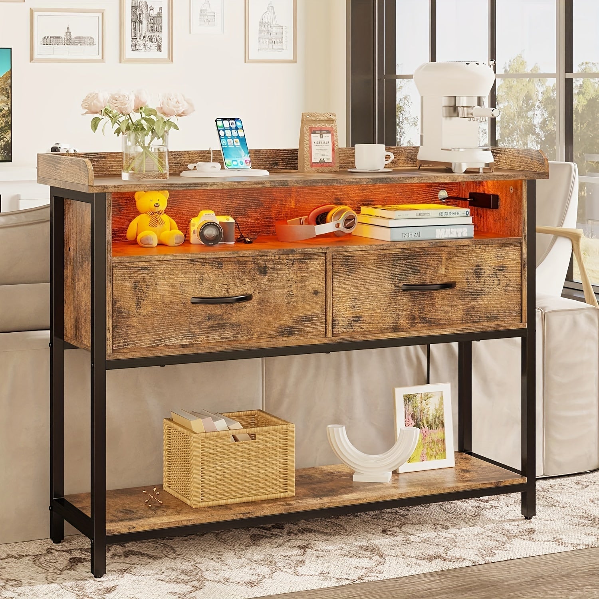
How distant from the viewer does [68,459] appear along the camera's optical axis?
460 cm

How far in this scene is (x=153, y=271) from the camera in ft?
13.4

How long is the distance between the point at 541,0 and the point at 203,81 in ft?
11.1

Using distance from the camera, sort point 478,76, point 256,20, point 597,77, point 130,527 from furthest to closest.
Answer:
1. point 256,20
2. point 597,77
3. point 478,76
4. point 130,527

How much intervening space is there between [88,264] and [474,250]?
1151mm

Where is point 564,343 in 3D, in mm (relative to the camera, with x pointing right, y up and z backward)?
(864, -144, -5545)

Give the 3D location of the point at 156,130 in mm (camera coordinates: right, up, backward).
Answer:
(-363, 428, -4318)

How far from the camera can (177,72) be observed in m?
11.5

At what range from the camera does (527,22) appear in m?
9.00

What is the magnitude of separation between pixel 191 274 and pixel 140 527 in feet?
2.11

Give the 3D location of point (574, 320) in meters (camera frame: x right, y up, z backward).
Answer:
(0.90, -0.07, -5.56)

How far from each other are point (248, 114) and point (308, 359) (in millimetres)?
6975

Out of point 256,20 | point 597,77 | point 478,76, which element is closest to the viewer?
point 478,76

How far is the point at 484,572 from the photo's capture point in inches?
65.5

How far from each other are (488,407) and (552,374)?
0.24m

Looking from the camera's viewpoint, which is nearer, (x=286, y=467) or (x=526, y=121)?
(x=286, y=467)

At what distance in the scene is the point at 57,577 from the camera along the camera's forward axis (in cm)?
419

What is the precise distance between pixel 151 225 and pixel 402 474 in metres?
1.18

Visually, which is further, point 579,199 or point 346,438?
point 579,199

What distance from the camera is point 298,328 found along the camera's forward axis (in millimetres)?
4359

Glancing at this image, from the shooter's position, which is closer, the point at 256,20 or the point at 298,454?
the point at 298,454

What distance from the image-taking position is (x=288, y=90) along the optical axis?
1197 cm

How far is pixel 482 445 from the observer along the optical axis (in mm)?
5524
